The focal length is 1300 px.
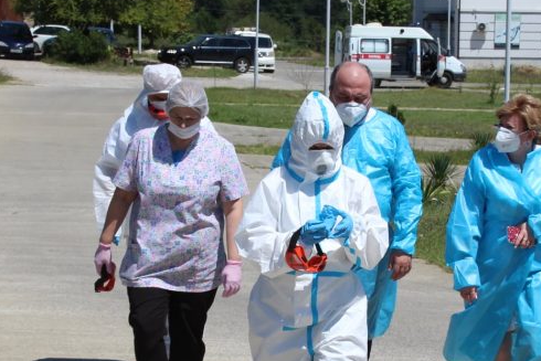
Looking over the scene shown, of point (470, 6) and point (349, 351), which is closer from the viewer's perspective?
point (349, 351)

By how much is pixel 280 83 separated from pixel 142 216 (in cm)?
4294

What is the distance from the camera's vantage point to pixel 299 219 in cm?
530

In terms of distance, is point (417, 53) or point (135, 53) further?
point (135, 53)

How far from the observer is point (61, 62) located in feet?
172

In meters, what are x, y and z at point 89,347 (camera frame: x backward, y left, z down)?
(-8.57, 1.19, 1.10)

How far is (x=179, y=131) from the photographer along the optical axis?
6.23m

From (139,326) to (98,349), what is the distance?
2.32 m

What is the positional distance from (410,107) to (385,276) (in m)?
32.1

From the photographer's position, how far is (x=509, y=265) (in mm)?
6297

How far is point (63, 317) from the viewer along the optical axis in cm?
949

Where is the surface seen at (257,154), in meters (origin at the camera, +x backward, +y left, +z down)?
(-22.48, 0.22, -0.45)

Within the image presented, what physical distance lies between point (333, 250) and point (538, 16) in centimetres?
6419

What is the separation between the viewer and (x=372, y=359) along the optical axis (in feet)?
28.2

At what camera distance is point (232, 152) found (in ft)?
21.2

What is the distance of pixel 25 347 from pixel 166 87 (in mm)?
2176

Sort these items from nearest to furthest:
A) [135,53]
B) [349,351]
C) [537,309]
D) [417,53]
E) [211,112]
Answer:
[349,351] → [537,309] → [211,112] → [417,53] → [135,53]

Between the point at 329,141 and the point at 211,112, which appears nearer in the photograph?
the point at 329,141

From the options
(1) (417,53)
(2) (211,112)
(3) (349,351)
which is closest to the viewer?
(3) (349,351)

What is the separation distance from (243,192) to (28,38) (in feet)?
158

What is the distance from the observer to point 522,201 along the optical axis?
6246 mm

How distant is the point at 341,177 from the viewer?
5429mm

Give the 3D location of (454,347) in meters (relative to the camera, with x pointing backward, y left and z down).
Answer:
(-6.47, -0.92, 0.83)
